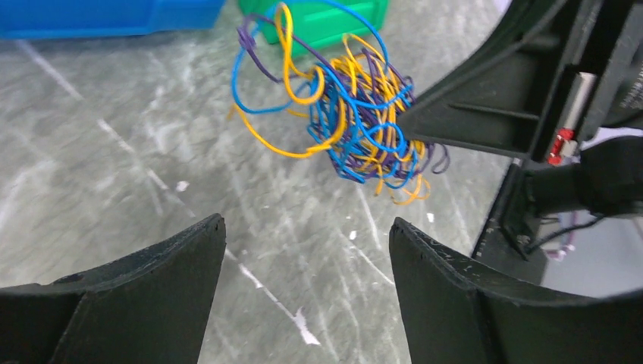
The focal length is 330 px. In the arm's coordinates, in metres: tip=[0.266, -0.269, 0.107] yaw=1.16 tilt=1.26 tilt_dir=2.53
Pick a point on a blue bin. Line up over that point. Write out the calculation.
Blue bin: at (34, 19)
Spot straight below the gripper: (237, 244)
Offset right in the picture ≈ -0.126 m
Offset up in the picture ≈ 0.094 m
Picture right, in the arm's axes = (cos(yaw), sin(yaw)) = (cos(1.16), sin(1.16)) = (0.399, 0.917)
Picture up, in the arm's axes = (-sin(yaw), cos(yaw)) = (-0.917, 0.399)
Move = offset right × picture right + offset up × picture up = -0.126 × (0.399, 0.917) + 0.094 × (-0.917, 0.399) = (-0.136, -0.078) m
New position = tip + move = (0.266, -0.269) + (-0.136, -0.078) = (0.130, -0.347) m
Distance to move = √((-0.136)² + (-0.078)²) = 0.157 m
Lined up to begin with (within 0.02 m)? 0.157 ≥ 0.02, so no
